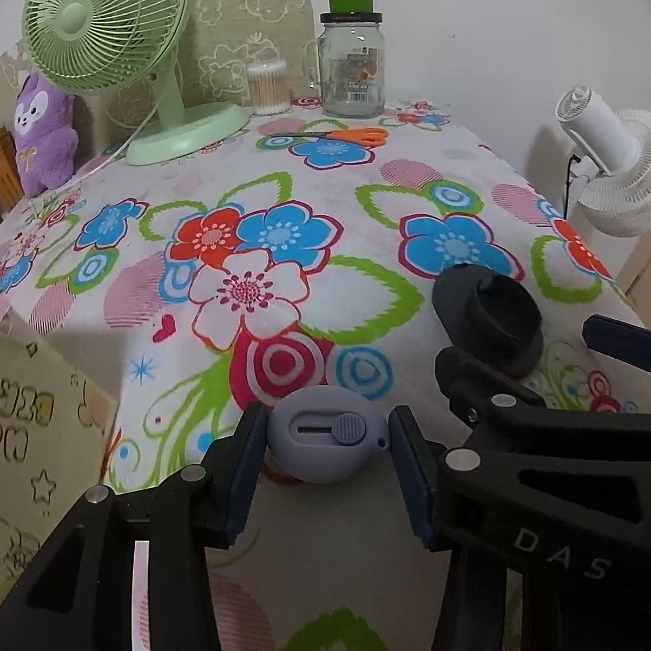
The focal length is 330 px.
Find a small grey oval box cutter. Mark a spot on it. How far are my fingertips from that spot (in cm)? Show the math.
Where the fingertips would meet: pixel (324, 412), depth: about 13.1 cm
Small grey oval box cutter: pixel (323, 429), depth: about 11.5 cm
Ahead = object depth - fingertip depth = 11.5 - 13.1 = -1.6 cm
Right of the fingertips: about -0.1 cm
Down from the fingertips: about 0.2 cm
Straight-line distance = sqrt(ahead^2 + right^2 + down^2) = sqrt((-1.6)^2 + (-0.1)^2 + 0.2^2) = 1.6 cm
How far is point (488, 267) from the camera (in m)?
0.186
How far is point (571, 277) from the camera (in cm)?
17.8
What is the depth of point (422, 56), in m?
0.395
